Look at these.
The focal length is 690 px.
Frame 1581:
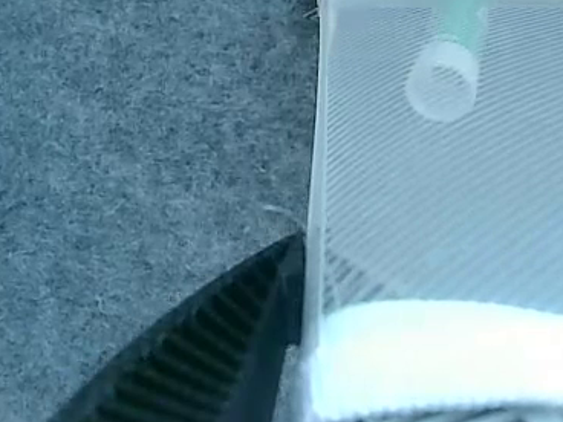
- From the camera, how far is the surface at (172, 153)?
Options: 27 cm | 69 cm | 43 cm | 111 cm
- 27 cm
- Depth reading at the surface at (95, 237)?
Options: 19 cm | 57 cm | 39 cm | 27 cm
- 27 cm
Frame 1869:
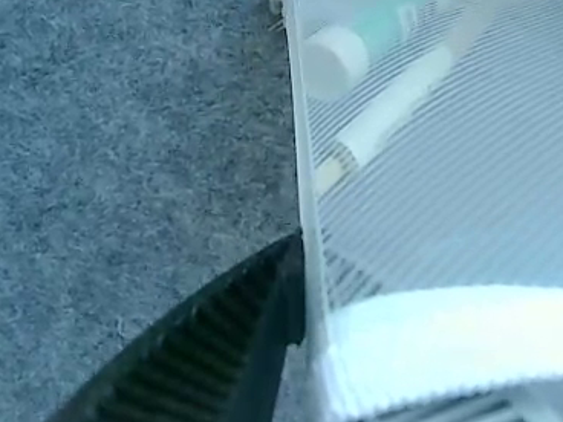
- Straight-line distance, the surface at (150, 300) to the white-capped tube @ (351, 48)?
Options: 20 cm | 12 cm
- 12 cm
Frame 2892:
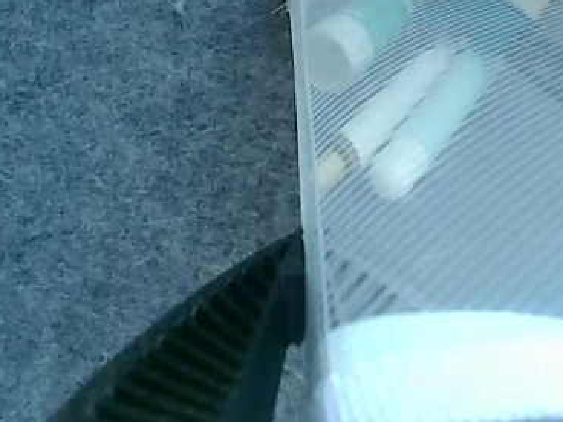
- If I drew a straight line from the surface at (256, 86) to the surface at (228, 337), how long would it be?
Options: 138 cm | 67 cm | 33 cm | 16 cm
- 16 cm
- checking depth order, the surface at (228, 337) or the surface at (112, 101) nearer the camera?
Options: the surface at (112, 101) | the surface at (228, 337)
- the surface at (228, 337)
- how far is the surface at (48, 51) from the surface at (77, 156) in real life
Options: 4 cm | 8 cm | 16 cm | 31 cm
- 4 cm
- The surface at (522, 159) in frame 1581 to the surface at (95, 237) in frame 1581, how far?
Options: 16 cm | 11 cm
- 16 cm
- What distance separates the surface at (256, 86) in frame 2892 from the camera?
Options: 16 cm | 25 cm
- 25 cm
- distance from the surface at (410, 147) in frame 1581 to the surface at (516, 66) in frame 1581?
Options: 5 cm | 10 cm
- 5 cm
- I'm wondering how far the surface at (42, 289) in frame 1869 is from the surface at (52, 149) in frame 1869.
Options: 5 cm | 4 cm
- 5 cm
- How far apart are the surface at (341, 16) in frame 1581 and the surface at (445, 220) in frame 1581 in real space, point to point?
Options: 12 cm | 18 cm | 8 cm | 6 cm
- 8 cm
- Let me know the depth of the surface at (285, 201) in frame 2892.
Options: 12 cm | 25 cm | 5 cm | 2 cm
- 25 cm
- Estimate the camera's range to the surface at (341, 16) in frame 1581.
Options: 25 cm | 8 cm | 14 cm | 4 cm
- 25 cm
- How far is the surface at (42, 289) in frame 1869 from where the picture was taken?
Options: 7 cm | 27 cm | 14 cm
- 27 cm
